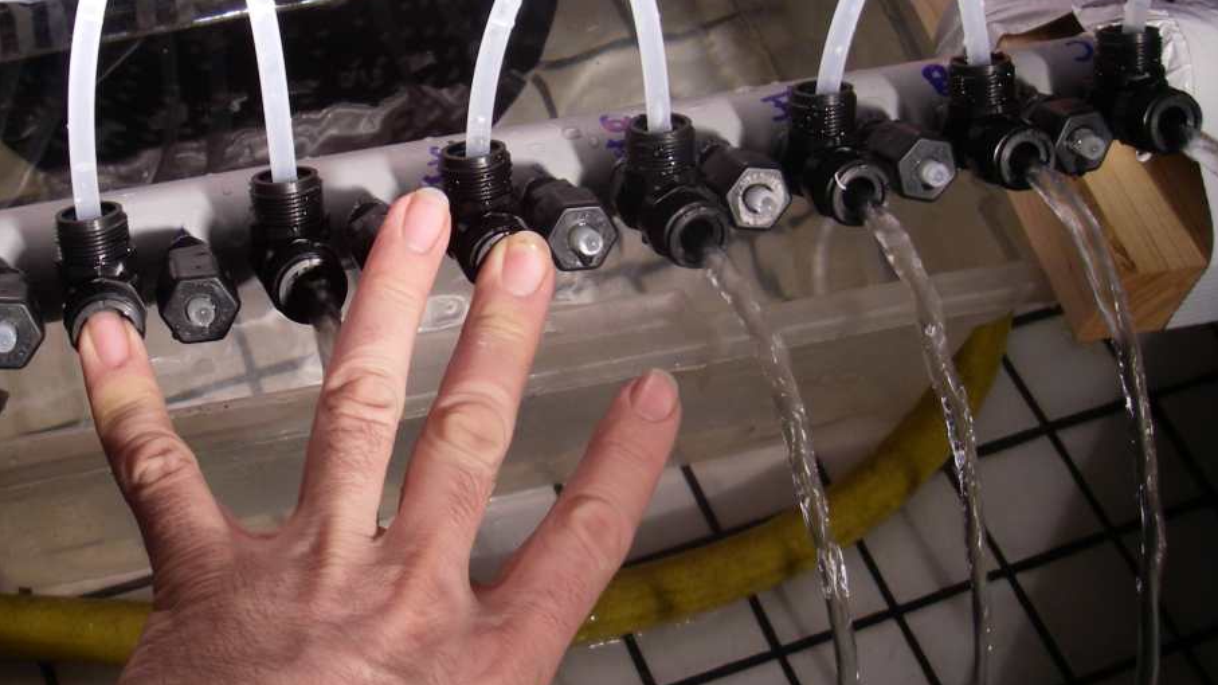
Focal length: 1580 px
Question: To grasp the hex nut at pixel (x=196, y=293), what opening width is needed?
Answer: roughly 2.6 centimetres

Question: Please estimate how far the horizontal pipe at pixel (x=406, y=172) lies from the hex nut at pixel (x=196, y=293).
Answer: roughly 9.5 centimetres

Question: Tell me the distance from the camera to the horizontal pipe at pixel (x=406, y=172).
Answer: roughly 56.7 centimetres

